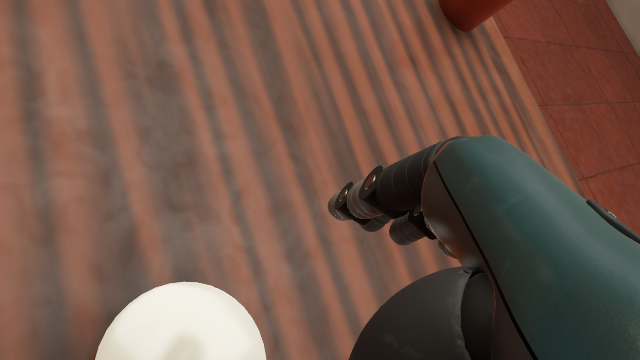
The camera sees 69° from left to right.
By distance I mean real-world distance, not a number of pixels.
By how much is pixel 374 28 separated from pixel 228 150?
0.304 meters

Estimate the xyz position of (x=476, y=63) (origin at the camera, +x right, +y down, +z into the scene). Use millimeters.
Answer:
(241, -179, 722)

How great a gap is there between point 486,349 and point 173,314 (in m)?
0.238

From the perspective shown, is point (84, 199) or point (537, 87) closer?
point (84, 199)

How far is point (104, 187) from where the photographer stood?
33.6 cm

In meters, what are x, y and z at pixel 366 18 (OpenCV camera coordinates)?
(0.060, -0.209, 0.608)

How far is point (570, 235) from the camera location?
87 millimetres

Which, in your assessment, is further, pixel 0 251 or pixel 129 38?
pixel 129 38

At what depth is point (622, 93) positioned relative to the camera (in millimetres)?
3399

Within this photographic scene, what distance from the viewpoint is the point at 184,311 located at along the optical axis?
29.2 cm

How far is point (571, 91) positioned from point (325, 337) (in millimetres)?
3021

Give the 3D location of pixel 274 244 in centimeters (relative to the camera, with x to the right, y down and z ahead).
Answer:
(-3.8, 5.4, 39.4)

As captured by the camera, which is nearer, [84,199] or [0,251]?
[0,251]

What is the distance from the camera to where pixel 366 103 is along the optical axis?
1.761 ft

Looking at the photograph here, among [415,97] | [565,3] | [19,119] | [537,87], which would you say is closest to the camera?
[19,119]

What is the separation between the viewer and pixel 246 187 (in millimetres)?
402

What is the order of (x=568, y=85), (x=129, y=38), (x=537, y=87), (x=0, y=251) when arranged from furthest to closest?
(x=568, y=85)
(x=537, y=87)
(x=129, y=38)
(x=0, y=251)

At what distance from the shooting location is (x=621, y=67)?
3639mm

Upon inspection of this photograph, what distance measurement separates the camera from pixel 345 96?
0.522 metres

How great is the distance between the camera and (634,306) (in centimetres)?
6.9

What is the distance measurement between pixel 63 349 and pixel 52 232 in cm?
7.4

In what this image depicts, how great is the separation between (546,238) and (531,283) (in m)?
0.011

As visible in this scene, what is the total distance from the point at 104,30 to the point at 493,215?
0.383m
